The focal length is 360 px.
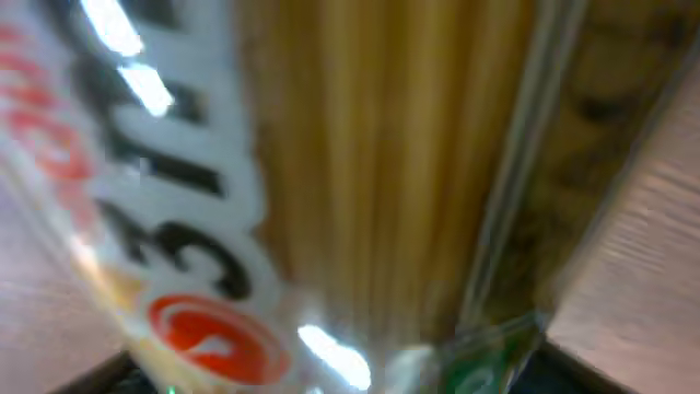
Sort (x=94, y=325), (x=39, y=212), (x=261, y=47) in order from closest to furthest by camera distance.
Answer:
(x=261, y=47) < (x=39, y=212) < (x=94, y=325)

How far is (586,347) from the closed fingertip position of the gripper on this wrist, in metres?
0.079

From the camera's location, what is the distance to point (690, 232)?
3.25 inches

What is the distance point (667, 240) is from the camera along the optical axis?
0.276ft

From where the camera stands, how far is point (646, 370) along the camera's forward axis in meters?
0.120

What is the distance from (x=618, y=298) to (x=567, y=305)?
0.014 m

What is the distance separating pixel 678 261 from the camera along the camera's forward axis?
0.289 feet

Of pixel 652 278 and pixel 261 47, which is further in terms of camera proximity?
pixel 652 278

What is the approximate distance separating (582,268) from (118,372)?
104 millimetres

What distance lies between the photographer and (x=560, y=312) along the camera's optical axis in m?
0.100

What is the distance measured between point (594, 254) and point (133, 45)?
0.346 ft

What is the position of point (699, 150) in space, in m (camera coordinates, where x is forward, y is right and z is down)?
(0.070, 0.070, -0.009)

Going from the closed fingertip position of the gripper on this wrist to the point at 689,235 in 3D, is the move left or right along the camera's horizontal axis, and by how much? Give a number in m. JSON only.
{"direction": "right", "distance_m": 0.081}

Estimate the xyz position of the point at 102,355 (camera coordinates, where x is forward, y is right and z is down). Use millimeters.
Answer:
(109, -76, 49)

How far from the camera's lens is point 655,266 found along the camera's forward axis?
89mm

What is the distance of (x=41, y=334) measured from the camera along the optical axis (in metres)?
0.103

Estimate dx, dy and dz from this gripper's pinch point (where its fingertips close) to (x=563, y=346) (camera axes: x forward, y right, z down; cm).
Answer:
(1.5, 6.8, 1.2)

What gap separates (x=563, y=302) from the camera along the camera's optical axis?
97 mm

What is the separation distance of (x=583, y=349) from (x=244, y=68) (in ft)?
0.418

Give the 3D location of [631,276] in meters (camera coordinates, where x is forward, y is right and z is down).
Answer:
(0.092, 0.074, 0.021)

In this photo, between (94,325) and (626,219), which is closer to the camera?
(626,219)

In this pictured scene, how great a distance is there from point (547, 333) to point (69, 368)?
151 mm

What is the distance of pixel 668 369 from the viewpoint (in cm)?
11.9

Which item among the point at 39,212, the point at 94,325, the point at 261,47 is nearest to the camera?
the point at 261,47

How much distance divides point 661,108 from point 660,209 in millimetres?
26
